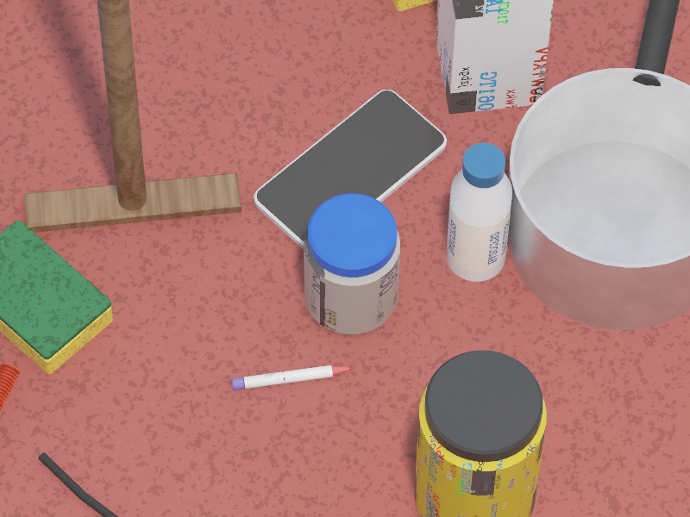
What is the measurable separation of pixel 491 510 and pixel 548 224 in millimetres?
277

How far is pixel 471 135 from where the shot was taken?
2.34 meters

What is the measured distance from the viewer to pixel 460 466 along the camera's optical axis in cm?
205.4

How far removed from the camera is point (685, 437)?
2.21 metres

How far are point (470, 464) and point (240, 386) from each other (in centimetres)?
23.5

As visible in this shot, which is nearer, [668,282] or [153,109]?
[668,282]

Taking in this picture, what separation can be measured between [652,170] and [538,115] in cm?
11.8

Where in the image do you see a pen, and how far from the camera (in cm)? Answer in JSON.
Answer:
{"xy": [287, 376], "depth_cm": 222.0}

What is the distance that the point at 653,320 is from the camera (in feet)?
7.36

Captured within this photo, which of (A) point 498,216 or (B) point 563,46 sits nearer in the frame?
(A) point 498,216

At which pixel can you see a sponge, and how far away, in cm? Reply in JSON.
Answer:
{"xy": [46, 300], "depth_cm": 222.8}

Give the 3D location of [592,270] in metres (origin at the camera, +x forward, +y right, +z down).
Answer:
(2.181, 0.176, 0.008)

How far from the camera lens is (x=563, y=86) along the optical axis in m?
2.25

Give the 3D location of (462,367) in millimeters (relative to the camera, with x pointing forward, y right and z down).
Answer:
(2069, 79, 73)

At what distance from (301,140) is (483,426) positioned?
373 millimetres

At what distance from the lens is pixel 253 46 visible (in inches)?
93.55

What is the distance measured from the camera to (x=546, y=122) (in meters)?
2.27

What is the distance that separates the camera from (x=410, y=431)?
7.244 ft
